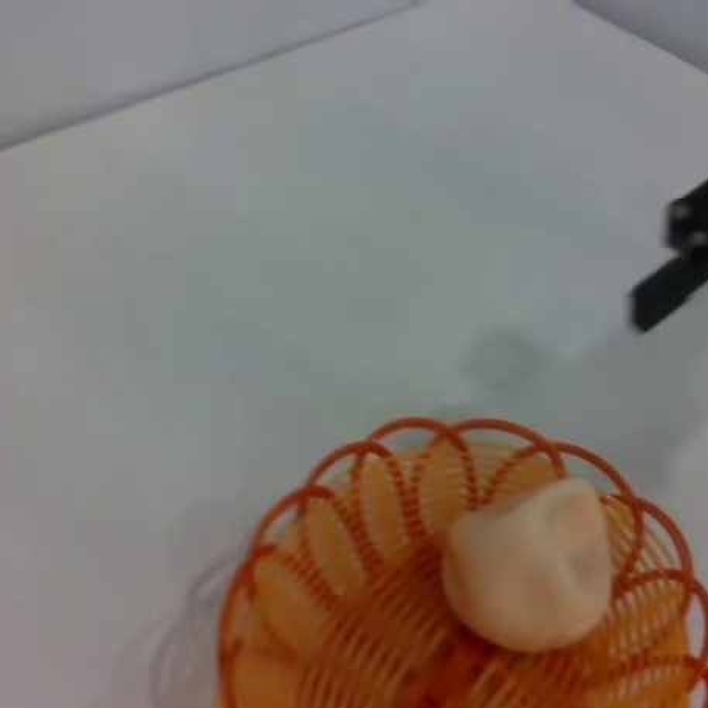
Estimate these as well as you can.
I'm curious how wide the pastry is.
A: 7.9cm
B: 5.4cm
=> B
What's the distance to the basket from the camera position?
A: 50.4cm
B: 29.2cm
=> B
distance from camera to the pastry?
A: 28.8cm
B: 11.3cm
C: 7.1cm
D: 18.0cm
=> A
